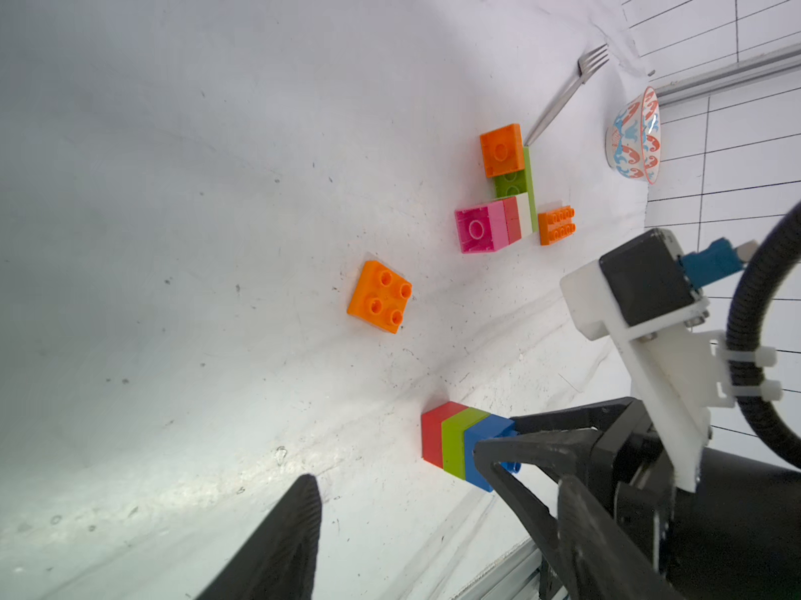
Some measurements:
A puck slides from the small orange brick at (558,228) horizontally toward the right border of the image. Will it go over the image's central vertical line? no
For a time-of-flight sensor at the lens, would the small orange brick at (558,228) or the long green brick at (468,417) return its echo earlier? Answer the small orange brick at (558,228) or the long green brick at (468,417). the long green brick
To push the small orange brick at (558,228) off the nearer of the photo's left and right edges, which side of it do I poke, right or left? left
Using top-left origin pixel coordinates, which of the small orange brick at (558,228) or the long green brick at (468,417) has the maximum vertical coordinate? the long green brick
